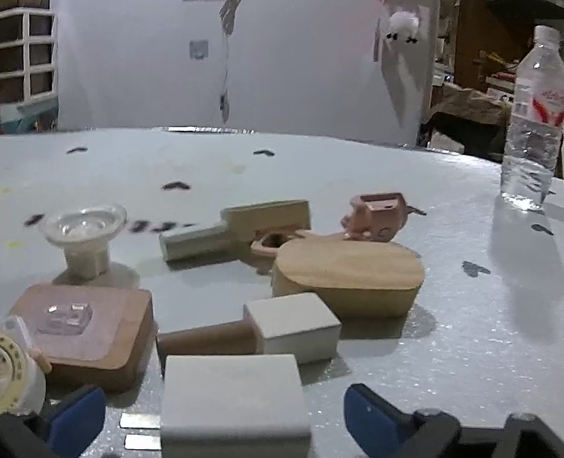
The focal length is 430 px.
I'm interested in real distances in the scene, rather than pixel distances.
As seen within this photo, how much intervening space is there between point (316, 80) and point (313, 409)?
117.4 centimetres

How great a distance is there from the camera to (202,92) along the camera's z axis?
1.25 m

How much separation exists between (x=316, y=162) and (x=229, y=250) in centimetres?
26.8

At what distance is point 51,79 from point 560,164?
1624 millimetres

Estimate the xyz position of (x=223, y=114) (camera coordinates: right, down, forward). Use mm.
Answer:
(-170, -348, 1277)

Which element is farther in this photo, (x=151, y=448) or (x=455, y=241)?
(x=455, y=241)

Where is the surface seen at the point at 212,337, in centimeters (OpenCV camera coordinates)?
(-3.1, 4.9, 18.9)

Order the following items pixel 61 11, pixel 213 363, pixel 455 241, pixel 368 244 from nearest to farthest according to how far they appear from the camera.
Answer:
1. pixel 213 363
2. pixel 368 244
3. pixel 455 241
4. pixel 61 11

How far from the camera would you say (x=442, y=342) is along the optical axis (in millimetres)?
229

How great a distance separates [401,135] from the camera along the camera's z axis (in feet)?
4.17

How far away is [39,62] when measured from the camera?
1.10m

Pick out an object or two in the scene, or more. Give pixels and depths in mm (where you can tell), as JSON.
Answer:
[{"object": "brown wooden block", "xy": [88, 336], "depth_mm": 182}, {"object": "water bottle", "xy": [535, 123]}, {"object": "white charger plug", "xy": [232, 416], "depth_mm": 132}, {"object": "pink toy", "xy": [377, 216], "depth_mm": 310}, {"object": "clear suction cup", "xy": [84, 233]}]

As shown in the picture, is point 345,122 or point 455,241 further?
point 345,122

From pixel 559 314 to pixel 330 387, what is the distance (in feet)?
0.65

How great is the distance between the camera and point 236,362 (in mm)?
157

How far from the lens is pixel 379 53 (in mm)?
1181

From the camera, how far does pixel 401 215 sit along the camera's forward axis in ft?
1.06

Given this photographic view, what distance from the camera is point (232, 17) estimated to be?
3.813ft
